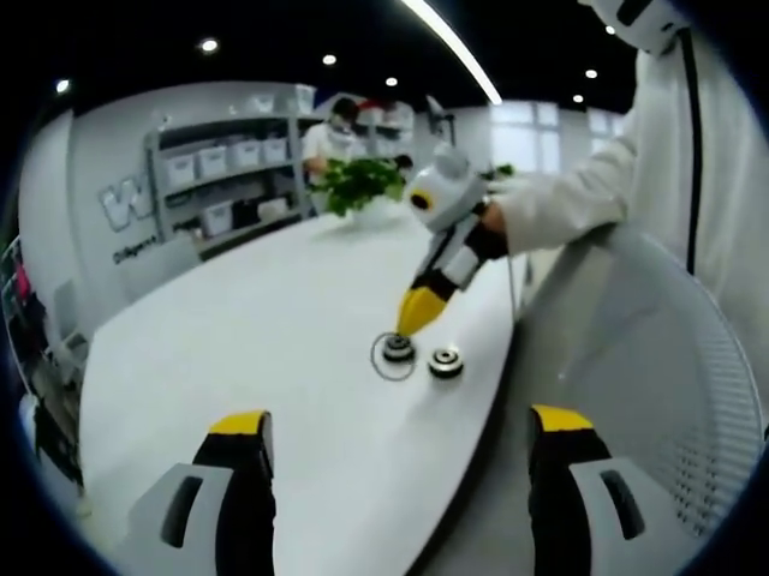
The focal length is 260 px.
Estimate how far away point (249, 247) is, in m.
0.98
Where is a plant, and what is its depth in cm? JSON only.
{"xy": [353, 183], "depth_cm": 86.2}
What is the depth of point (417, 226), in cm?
94.2
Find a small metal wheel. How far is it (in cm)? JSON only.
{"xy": [445, 365], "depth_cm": 27.4}
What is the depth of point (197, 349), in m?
0.35
